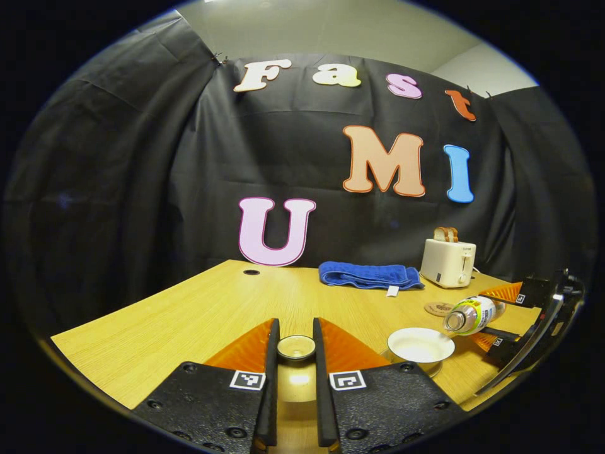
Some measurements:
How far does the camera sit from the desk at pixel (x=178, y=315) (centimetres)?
25.4 centimetres

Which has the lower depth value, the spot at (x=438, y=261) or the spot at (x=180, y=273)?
The spot at (x=438, y=261)

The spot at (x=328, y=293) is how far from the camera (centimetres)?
46.6 centimetres

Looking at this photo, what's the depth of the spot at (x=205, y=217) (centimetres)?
72.2 centimetres

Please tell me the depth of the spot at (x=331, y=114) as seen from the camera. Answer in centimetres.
72.8 centimetres

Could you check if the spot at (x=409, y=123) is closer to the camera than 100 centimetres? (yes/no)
Yes

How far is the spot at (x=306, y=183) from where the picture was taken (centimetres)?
75.3 centimetres

